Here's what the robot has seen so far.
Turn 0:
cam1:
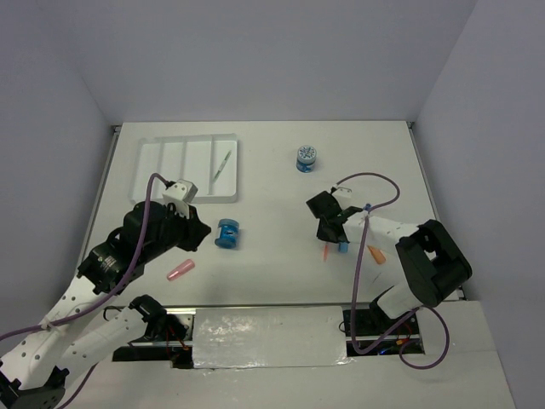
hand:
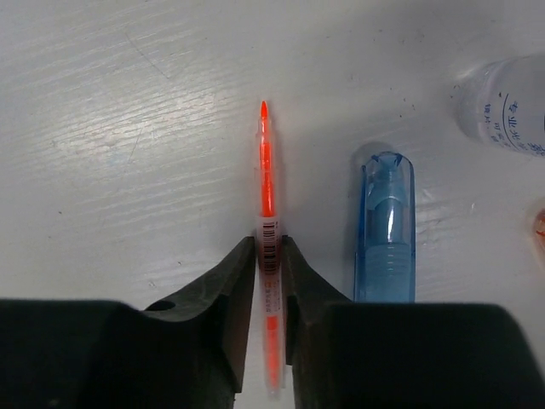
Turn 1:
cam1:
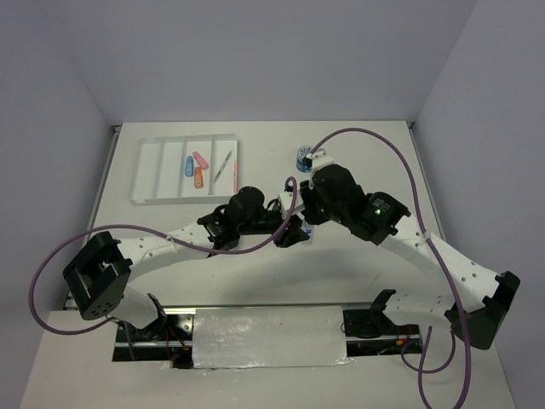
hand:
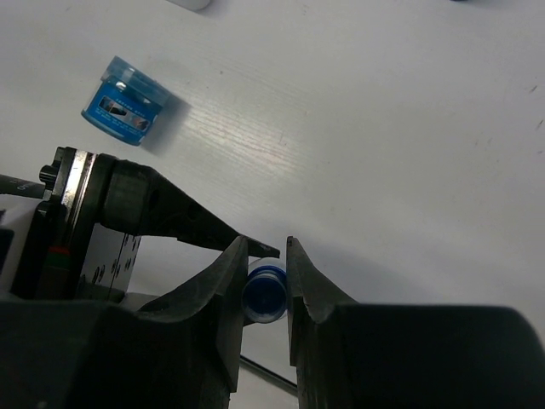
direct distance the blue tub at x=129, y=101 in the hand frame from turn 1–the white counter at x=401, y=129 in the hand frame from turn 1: 280 mm
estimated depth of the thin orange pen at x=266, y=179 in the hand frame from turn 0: 138 mm
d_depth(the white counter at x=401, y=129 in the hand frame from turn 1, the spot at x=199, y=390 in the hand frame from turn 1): 308 mm
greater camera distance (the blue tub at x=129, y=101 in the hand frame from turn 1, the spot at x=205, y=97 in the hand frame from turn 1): the spot at x=205, y=97 in the hand frame from turn 1
